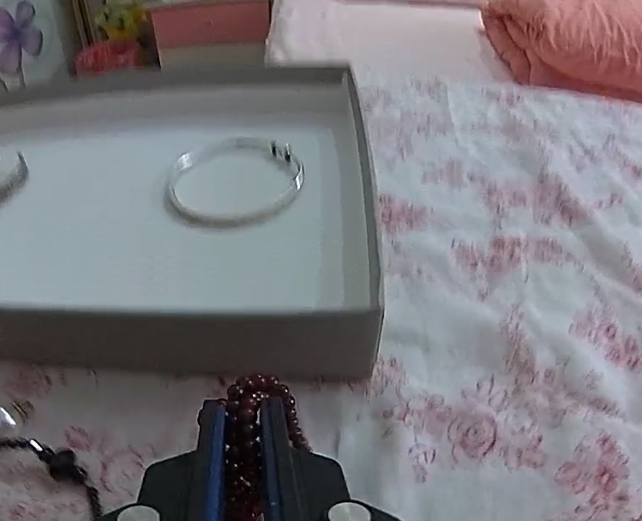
> Could you work out the distance between the surface at (200,54) and the surface at (9,472)?
[1] 191.5 cm
[2] 355.4 cm
[3] 659.8 cm
[4] 103.1 cm
[1]
> How far is the surface at (431,309) from where the picture was taken?
[1] 20.4 cm
[2] 70.6 cm
[3] 38.0 cm
[4] 131.3 cm
[1]
> Depth estimate for the surface at (9,472), please.
[1] 58.1 cm
[2] 29.0 cm
[3] 14.5 cm
[3]
> depth of the surface at (385,116)
[1] 32.9 cm
[2] 66.9 cm
[1]
